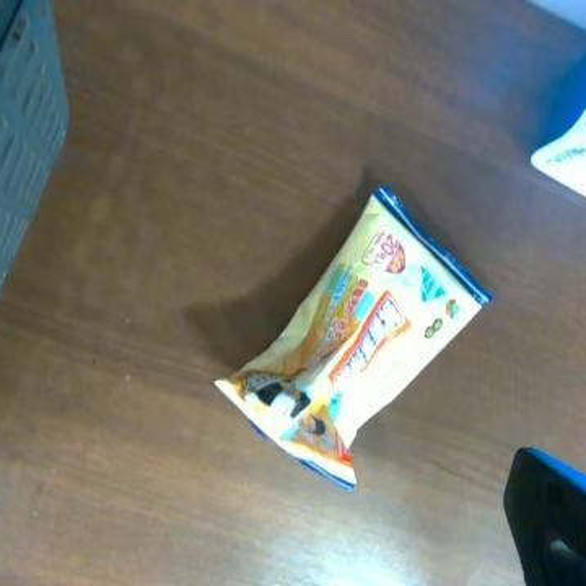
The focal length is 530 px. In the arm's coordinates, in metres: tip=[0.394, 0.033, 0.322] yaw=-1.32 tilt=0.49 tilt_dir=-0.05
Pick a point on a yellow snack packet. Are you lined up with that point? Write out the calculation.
Yellow snack packet: pixel (355, 332)
Spot straight below the gripper: (184, 340)
Gap right in the image ≈ 0.130 m
Gap up in the image ≈ 0.008 m
Image right, in the arm's axes = (cos(yaw), sin(yaw)) = (cos(-1.32), sin(-1.32)) = (0.248, -0.969)
Image up, in the arm's axes = (-sin(yaw), cos(yaw)) = (0.969, 0.248)
Move = gap right × image right + gap up × image up = 0.130 × (0.248, -0.969) + 0.008 × (0.969, 0.248) = (0.040, -0.124) m
New position = tip + move = (0.394, 0.033) + (0.040, -0.124) = (0.434, -0.091) m
Length of the move = √(0.040² + (-0.124)²) = 0.130 m
Lined up (within 0.02 m)? 0.130 ≥ 0.02, so no
